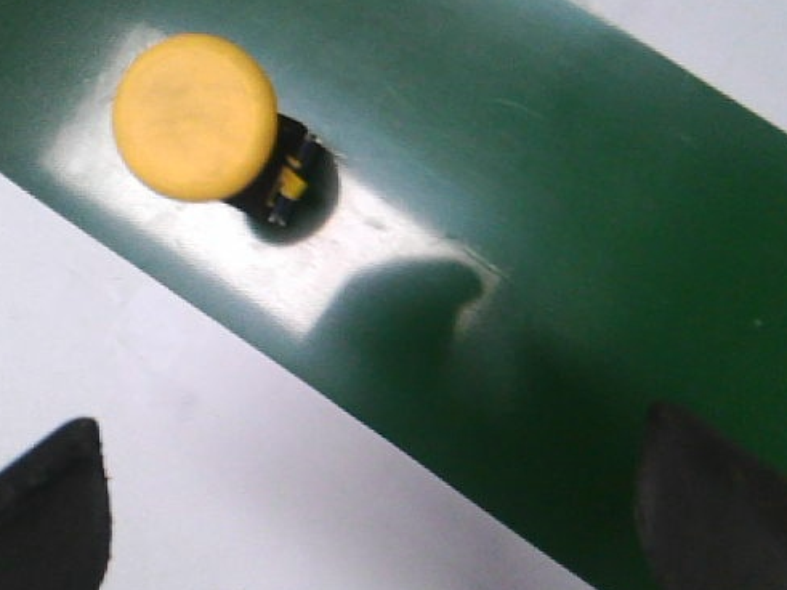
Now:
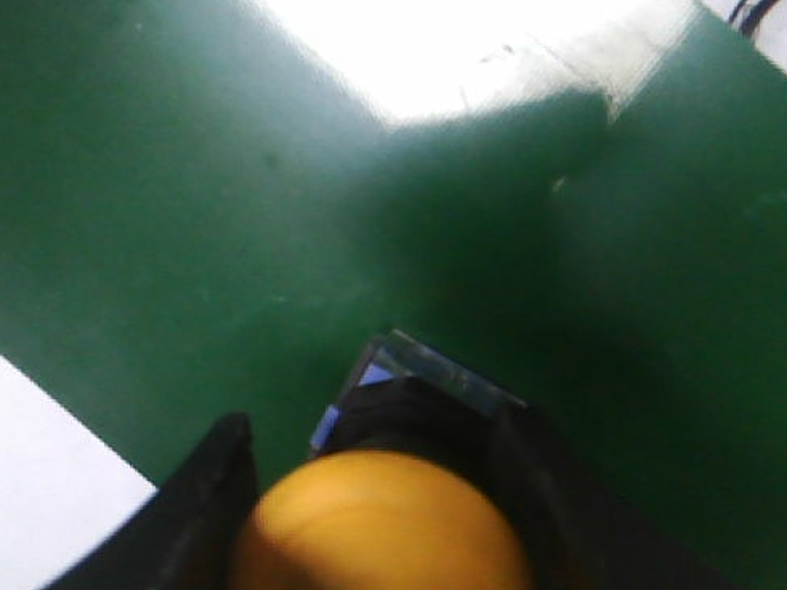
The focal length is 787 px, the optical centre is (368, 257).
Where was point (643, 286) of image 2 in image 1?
[497, 133]
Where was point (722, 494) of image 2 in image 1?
[562, 264]
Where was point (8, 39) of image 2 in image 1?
[71, 13]
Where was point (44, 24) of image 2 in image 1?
[95, 2]
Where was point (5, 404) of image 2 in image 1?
[44, 332]
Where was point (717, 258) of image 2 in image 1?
[539, 111]
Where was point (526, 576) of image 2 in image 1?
on the gripper
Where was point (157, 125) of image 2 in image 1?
hidden
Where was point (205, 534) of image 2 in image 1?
on the gripper
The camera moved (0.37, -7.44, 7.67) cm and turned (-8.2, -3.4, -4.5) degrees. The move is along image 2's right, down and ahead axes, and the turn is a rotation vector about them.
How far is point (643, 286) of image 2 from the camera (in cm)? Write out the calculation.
In image 1: (497, 133)
Lens distortion: small
Corrected for the turn = (497, 133) rotated by (8.2, 3.4, 4.5) degrees = (565, 25)
Shift in y = 25 - 286 = -261 px
Pixels from centre = 25 - 257 = -232 px
Depth = (focal length * move down - pixels from centre * move ahead) / shift = (787 * (-7.44) - (-232) * 7.67) / (-261) = (-5855.28 - (-1779.44)) / (-261) = -4075.84 / (-261) = 15.6 cm
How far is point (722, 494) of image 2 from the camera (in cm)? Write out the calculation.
In image 1: (562, 264)
Lens distortion: small
Corrected for the turn = (562, 264) rotated by (8.2, 3.4, 4.5) degrees = (617, 168)
Shift in y = 168 - 494 = -326 px
Pixels from centre = 168 - 257 = -89 px
Depth = (focal length * move down - pixels from centre * move ahead) / shift = (787 * (-7.44) - (-89) * 7.67) / (-326) = (-5855.28 - (-682.63)) / (-326) = -5172.65 / (-326) = 15.9 cm
